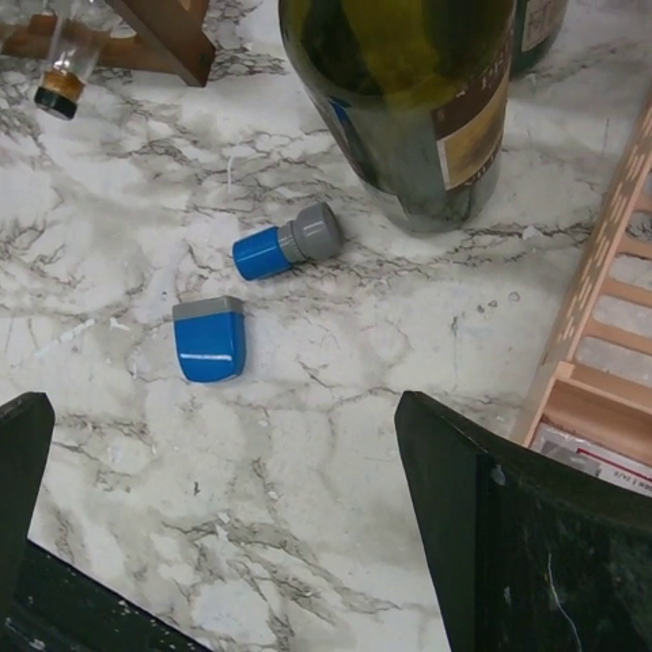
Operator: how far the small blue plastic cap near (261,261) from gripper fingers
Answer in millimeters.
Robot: 223 millimeters
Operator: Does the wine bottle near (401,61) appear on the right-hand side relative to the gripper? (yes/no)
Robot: Yes
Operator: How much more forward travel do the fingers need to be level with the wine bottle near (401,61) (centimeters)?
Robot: 9.1 centimeters
